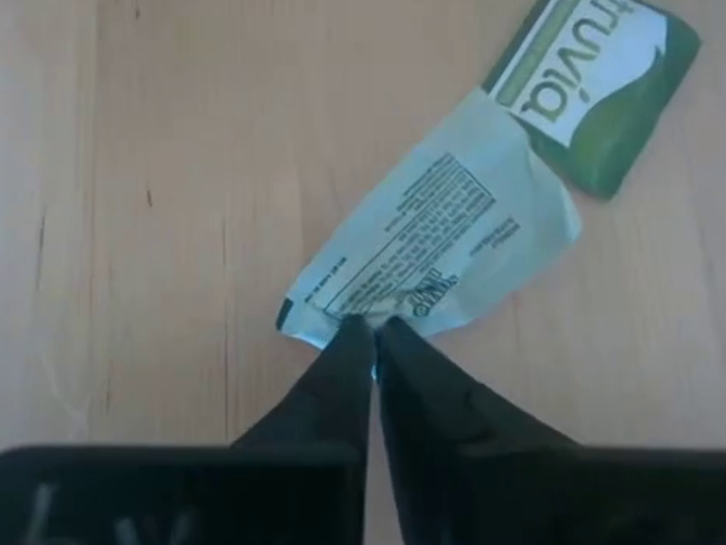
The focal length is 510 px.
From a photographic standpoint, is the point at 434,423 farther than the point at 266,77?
No

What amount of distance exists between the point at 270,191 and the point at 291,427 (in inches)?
1.97

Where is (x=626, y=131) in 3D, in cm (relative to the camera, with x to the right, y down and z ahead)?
(5.2, -2.8, 10.3)

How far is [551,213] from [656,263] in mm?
25

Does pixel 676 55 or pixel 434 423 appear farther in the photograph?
pixel 676 55

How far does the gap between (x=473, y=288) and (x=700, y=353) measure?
0.157ft

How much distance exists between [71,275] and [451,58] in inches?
3.48

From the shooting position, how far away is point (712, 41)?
11.5 cm

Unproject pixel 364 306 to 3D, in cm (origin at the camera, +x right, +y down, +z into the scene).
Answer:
(0.0, 0.6, 9.2)

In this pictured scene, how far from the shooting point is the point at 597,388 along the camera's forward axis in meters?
0.10

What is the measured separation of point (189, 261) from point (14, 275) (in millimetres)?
34

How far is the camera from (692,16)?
0.377 ft

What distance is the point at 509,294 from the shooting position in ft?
0.32

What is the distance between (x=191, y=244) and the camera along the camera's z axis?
0.304 feet

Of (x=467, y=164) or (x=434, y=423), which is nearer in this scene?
(x=434, y=423)

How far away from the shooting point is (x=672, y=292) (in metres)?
0.10

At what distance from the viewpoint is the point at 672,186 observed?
0.360 feet

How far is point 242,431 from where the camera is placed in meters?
0.09

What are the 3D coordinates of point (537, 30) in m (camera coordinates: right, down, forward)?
(0.035, -0.049, 0.104)

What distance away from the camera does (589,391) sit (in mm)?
98
